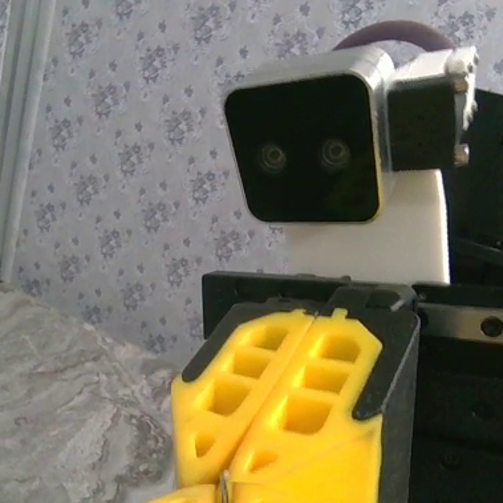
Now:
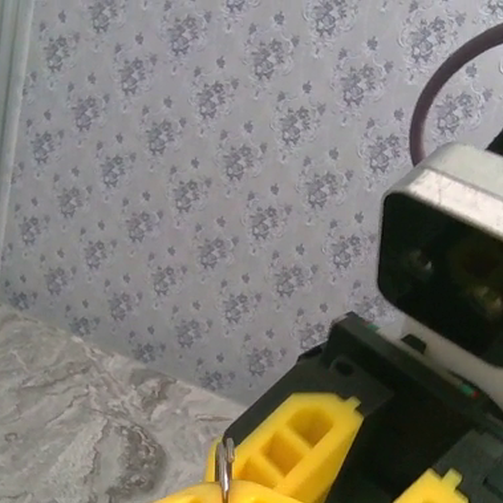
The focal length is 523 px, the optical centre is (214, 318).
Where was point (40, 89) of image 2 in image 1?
[61, 75]
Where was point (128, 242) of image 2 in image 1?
[143, 231]
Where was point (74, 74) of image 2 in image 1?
[96, 61]
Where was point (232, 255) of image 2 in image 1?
[248, 248]
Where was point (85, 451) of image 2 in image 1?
[94, 439]
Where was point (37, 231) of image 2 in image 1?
[53, 218]
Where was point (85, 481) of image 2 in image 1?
[93, 467]
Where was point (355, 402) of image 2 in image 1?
moved
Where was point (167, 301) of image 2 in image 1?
[181, 293]
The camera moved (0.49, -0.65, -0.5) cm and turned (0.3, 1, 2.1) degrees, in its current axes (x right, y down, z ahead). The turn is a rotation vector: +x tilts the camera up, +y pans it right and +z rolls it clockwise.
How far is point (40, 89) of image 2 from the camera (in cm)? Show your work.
In image 1: (61, 75)
Lens distortion: small
Corrected for the turn = (61, 75) rotated by (-0.3, -1, -2.1) degrees = (43, 83)
Parallax in y = 83 - 89 = -6 px, too small to triangulate
Depth by eye ~ 74.2 cm
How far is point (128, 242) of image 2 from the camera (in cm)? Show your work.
In image 1: (143, 231)
Lens distortion: small
Corrected for the turn = (143, 231) rotated by (-0.3, -1, -2.1) degrees = (131, 236)
Parallax in y = 236 - 242 = -6 px, too small to triangulate
Depth by eye ~ 77.6 cm
